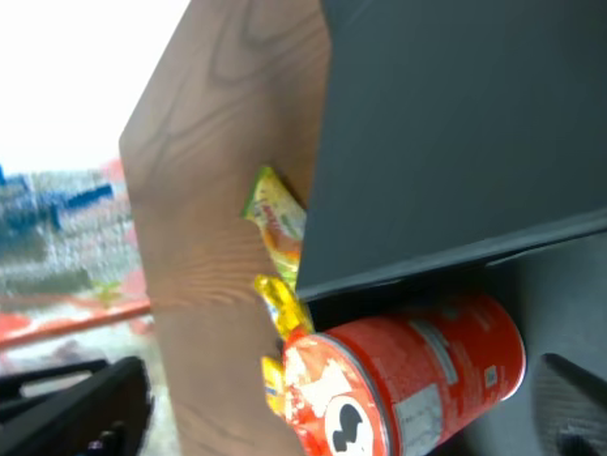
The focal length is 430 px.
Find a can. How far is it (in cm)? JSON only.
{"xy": [394, 378], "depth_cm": 16.7}
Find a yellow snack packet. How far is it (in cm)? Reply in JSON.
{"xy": [290, 315], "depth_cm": 35.1}
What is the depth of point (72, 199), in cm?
101.0
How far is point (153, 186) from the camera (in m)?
0.708
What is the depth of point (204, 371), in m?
0.653
